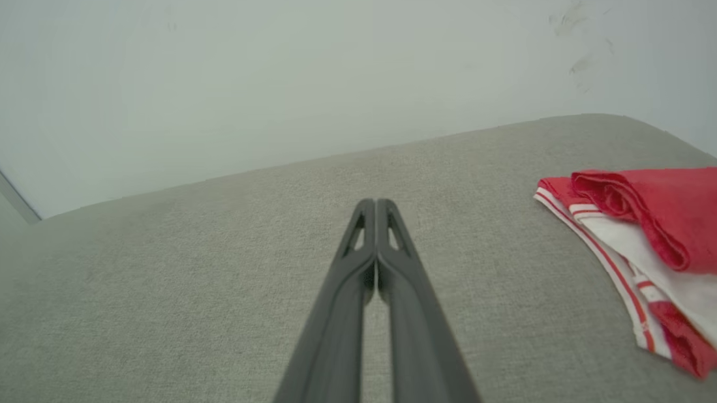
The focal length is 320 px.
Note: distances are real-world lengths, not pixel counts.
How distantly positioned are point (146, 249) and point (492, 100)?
61.6 centimetres

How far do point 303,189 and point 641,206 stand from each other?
13.35 inches

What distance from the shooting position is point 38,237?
0.548 metres

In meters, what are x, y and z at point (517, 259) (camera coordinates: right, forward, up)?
(0.122, 0.244, -0.044)

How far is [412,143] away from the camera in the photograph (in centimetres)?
48.3

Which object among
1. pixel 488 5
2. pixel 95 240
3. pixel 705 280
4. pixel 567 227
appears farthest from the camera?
pixel 488 5

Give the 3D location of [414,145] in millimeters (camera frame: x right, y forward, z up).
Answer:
(83, 474, 84)

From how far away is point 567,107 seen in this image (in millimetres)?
604

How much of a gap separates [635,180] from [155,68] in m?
0.793

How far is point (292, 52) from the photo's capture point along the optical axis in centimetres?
60.7

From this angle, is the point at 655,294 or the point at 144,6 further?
the point at 144,6

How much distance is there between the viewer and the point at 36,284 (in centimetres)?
38.3

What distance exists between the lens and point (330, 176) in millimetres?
434

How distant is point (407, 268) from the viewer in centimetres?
7.7

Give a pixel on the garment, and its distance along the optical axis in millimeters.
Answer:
(672, 232), 183 millimeters

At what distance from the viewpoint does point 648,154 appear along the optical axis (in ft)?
1.059

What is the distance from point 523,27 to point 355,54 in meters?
0.305

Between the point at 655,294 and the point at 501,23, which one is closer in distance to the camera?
the point at 655,294
